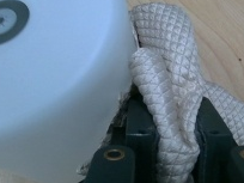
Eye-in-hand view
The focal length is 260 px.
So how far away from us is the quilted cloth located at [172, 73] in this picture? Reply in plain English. In this image, the depth of the quilted cloth located at [172, 73] is roughly 93 millimeters.
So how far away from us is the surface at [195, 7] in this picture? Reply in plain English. In this image, the depth of the surface at [195, 7] is roughly 230 millimeters.
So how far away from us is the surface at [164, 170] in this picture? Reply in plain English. In this image, the depth of the surface at [164, 170] is roughly 79 millimeters.
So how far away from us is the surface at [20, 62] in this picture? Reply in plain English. In this image, the depth of the surface at [20, 62] is roughly 79 millimeters.
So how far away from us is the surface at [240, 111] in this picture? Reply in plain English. In this image, the depth of the surface at [240, 111] is roughly 108 millimeters.
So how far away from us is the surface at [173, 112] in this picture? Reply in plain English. In this image, the depth of the surface at [173, 112] is roughly 85 millimeters.
